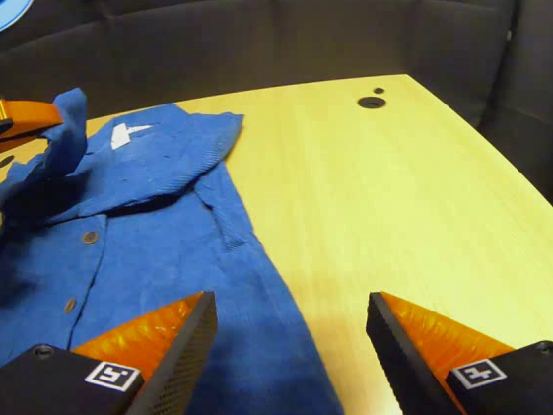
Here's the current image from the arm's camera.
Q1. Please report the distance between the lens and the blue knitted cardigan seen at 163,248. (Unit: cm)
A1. ~33.0cm

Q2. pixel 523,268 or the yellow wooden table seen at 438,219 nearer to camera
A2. Pixel 523,268

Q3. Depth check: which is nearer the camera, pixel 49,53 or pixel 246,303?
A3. Pixel 246,303

